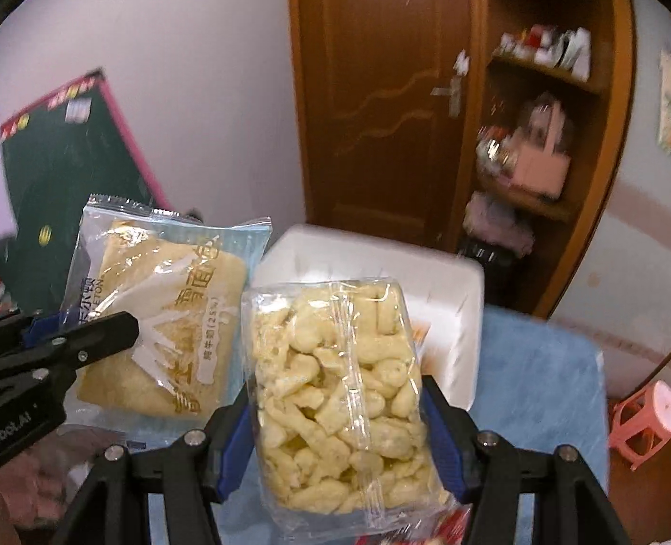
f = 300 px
Compared with the white foam box near column 443, row 300, is the crumbly puffed-snack bag near column 339, row 399 closer to the camera? Yes
From where the camera sits, does the surface at column 274, row 222 lie nearer than the blue table near column 540, row 380? No
Work out whether the surface at column 366, row 323 or the surface at column 199, row 324 is the more distant one. surface at column 199, row 324
Distance of the surface at column 121, row 300 from the lens, in cm? Digits only. 12.5
So how far away from us is the surface at column 181, row 288 in this picture, in cm? Digits only. 15.0
Camera distance of the surface at column 259, row 177, in cm? Digits only. 131.1
